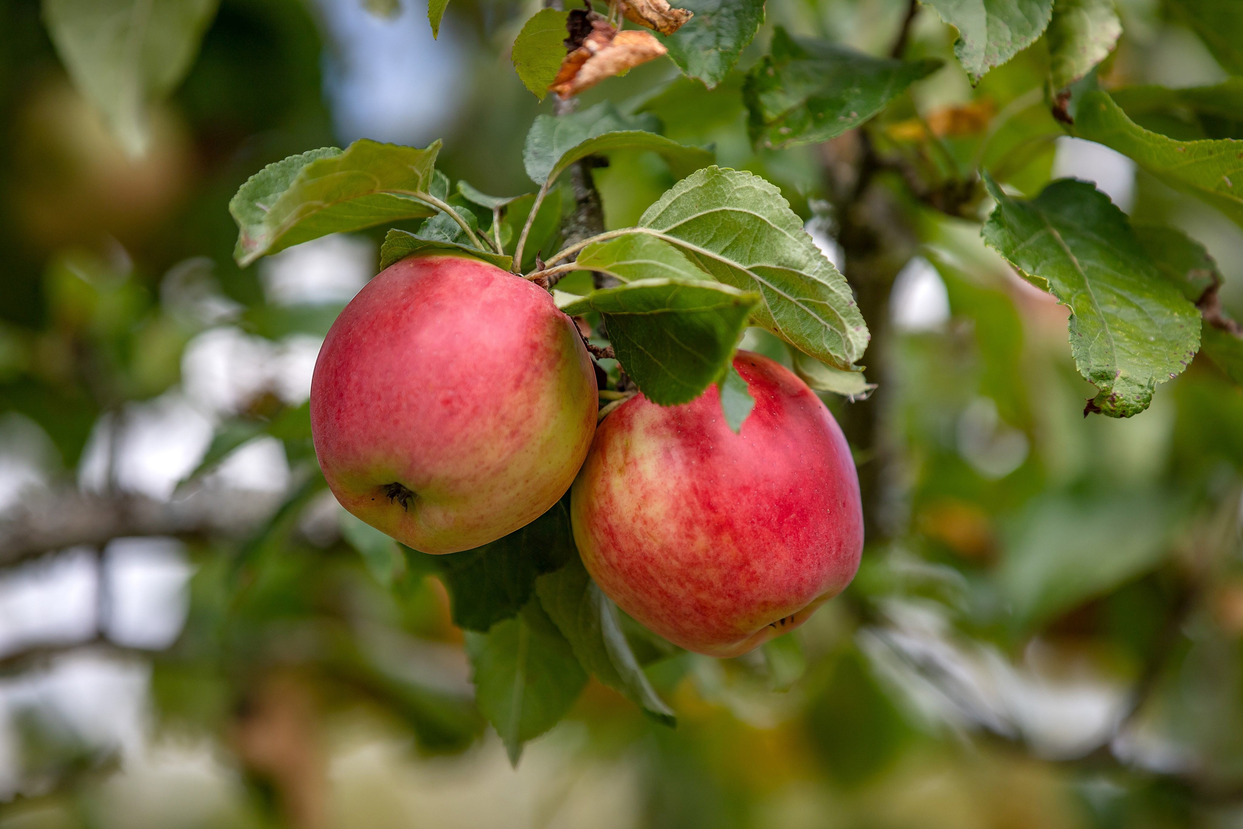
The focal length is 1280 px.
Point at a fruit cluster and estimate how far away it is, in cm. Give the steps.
Location: (527, 433)
Edges: (322, 351), (855, 567)
Size in pixels = √((855 − 322)² + (567 − 351)²) = 575 px
Real size ≈ 13.7 cm
Distance = focal length × real size / size in pixels = 1280 × 13.7 / 575 = 30.5 cm
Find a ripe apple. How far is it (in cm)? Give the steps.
Location: (720, 514)
Edges: (580, 551), (857, 476)
Size in pixels = √((857 − 580)² + (551 − 476)²) = 287 px
Real size ≈ 6.9 cm
Distance = focal length × real size / size in pixels = 1280 × 6.9 / 287 = 30.8 cm
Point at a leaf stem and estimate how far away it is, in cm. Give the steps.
Location: (450, 213)
Edges: (385, 190), (500, 251)
Size in pixels = √((500 − 385)² + (251 − 190)²) = 130 px
Real size ≈ 3.1 cm
Distance = focal length × real size / size in pixels = 1280 × 3.1 / 130 = 30.5 cm
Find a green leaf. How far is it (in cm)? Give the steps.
Location: (1098, 290)
Edges: (988, 178), (1165, 379)
Size in pixels = √((1165 − 988)² + (379 − 178)²) = 268 px
Real size ≈ 6.8 cm
Distance = focal length × real size / size in pixels = 1280 × 6.8 / 268 = 32.5 cm
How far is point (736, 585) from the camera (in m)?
0.307
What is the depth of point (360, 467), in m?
0.294
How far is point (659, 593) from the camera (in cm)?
31.3
